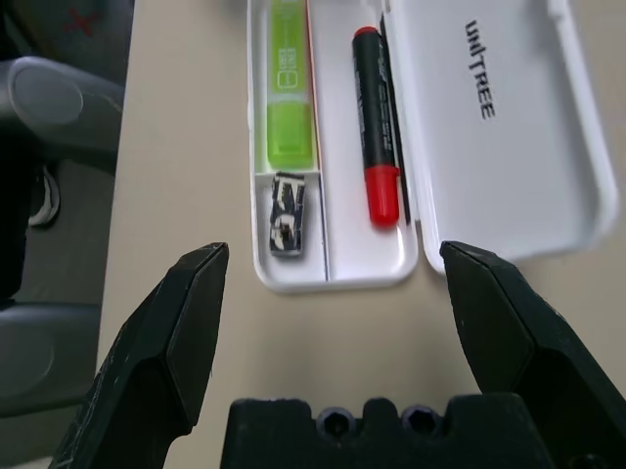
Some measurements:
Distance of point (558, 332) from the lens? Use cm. 7.8
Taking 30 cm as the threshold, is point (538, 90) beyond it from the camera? No.
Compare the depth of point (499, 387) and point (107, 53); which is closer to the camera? point (499, 387)
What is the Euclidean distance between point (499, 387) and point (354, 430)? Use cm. 4.7
